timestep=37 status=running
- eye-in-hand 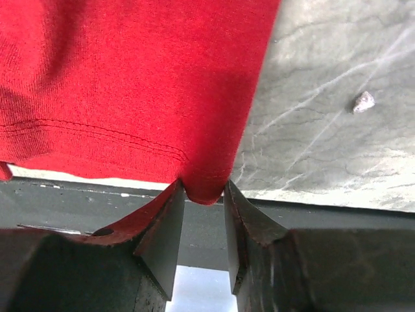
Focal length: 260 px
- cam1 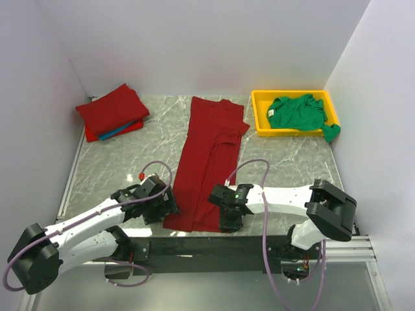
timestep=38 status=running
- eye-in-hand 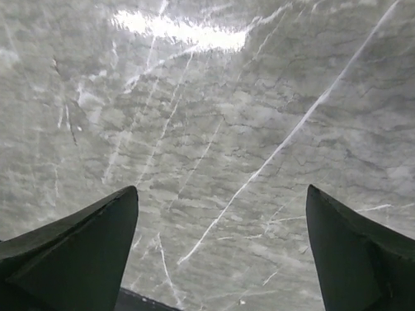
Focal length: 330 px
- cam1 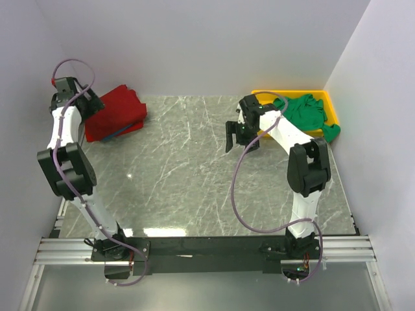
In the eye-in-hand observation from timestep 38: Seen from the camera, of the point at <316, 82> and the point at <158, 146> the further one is the point at <158, 146>.
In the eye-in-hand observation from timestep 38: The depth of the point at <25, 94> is 11.0 in.
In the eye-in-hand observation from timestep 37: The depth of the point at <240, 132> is 4.5 in.
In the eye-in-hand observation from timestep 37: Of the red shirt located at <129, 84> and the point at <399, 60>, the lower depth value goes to the point at <399, 60>.
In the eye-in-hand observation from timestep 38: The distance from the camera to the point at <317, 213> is 4.8 in.
